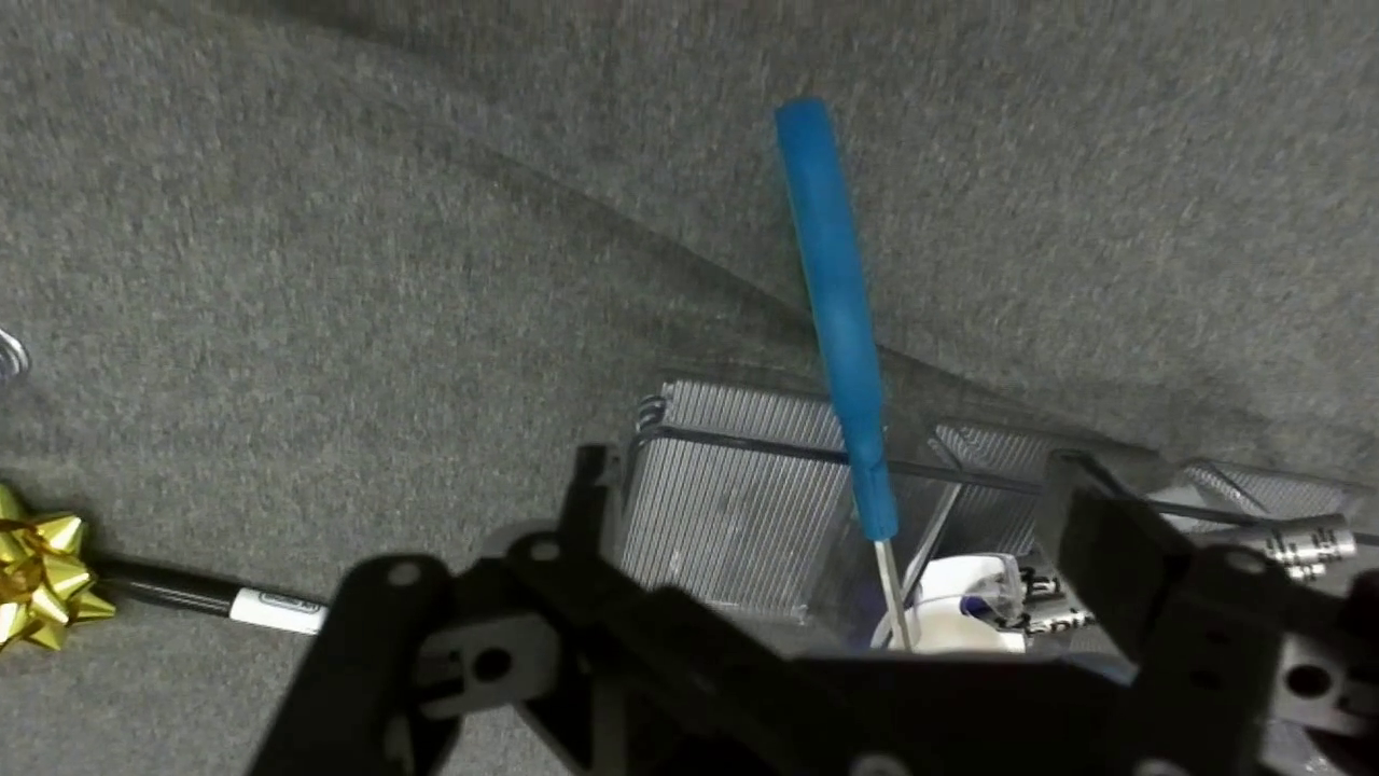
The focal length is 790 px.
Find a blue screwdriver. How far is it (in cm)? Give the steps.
Location: (839, 291)
Edge pixels: (827, 380), (879, 369)
Apparent size = √((879 - 827)² + (380 - 369)²) = 53 px
Real size ≈ 1.3 cm
Distance = focal length × real size / apparent size = 790 × 1.3 / 53 = 19.4 cm
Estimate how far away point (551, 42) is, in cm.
22.8
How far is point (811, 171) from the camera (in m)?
0.184
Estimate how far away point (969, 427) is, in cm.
30.7
